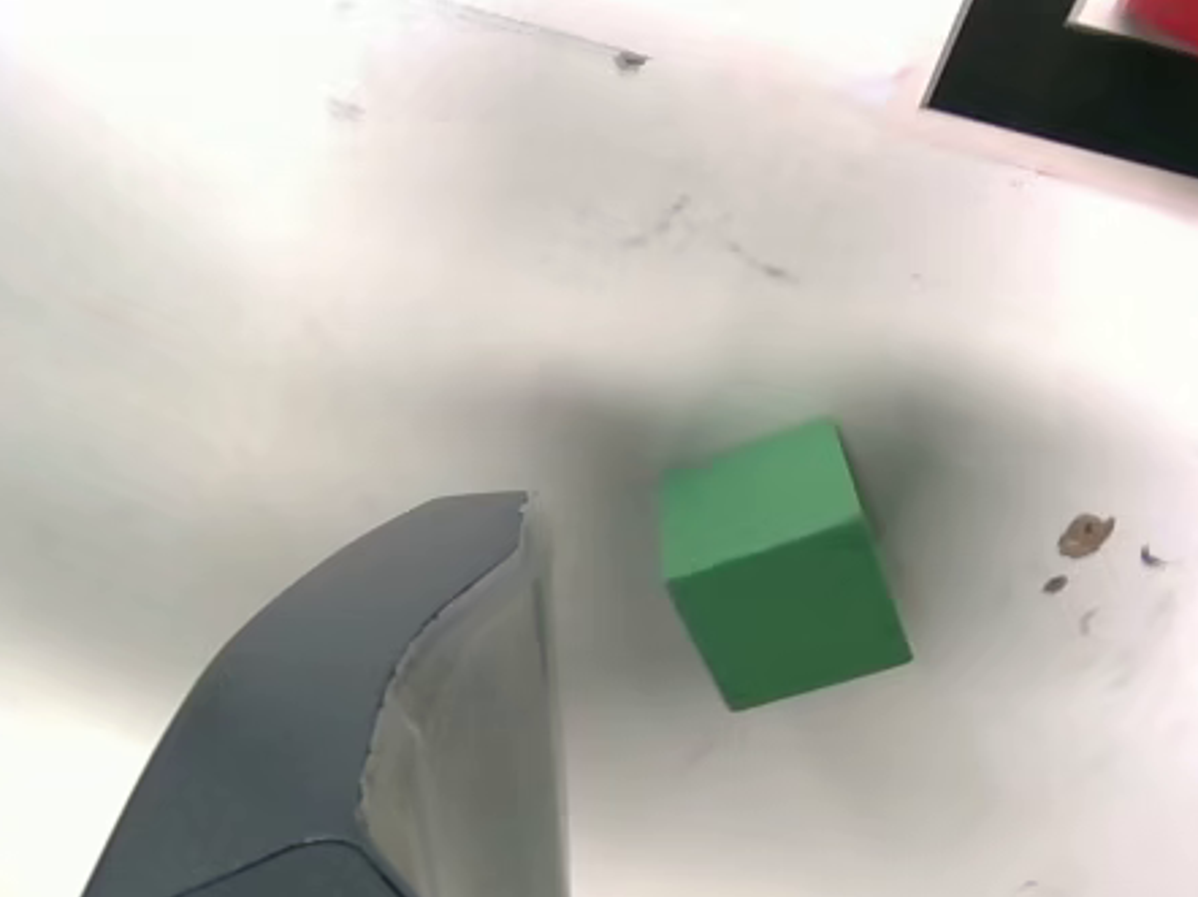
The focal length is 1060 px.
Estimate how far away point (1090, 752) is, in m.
0.282
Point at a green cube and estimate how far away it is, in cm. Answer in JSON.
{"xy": [776, 586], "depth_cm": 20.5}
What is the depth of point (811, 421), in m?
0.226
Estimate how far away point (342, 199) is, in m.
0.204
